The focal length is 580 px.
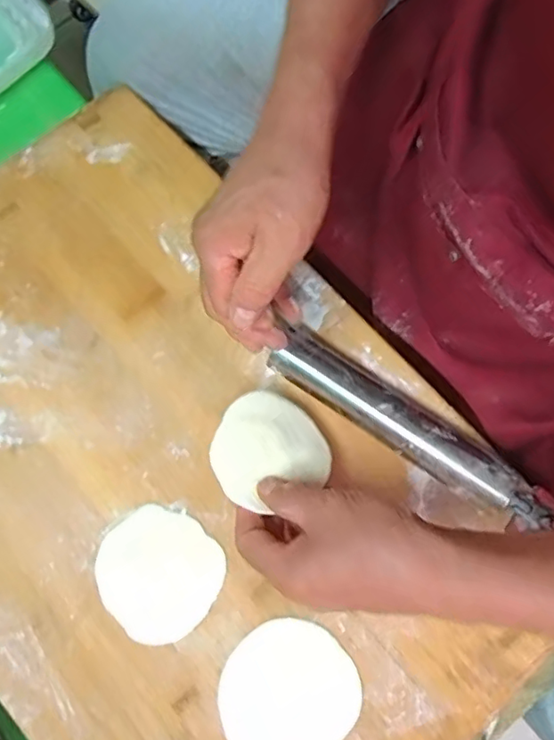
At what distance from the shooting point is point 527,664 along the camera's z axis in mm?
413

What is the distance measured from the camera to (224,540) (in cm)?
43.3

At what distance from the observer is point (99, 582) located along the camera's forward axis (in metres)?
0.424

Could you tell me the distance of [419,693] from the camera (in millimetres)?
410

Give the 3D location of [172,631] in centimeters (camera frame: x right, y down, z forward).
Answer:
(-7.5, 18.8, 41.7)

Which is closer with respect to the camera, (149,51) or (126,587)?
(126,587)

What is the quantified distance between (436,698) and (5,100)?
63.6 centimetres

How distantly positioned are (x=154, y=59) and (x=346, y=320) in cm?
28.7

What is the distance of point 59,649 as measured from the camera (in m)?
0.411

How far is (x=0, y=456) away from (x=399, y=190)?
0.384m

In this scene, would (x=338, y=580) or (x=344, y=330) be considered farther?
(x=344, y=330)

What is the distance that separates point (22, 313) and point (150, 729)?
328mm

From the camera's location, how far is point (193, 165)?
50.6cm

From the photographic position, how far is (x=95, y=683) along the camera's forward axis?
40.7 cm

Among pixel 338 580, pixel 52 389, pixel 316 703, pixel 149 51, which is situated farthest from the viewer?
pixel 149 51

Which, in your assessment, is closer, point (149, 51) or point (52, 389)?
point (52, 389)

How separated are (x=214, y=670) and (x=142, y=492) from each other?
0.448 feet

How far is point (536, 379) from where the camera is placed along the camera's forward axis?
48.8cm

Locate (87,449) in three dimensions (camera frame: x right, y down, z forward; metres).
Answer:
(-0.147, 0.062, 0.451)

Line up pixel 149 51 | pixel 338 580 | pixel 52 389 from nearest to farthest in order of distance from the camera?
pixel 338 580, pixel 52 389, pixel 149 51

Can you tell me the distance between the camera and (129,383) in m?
0.464

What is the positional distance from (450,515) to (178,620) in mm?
218

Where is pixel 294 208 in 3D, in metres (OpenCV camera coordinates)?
(0.010, -0.092, 0.329)
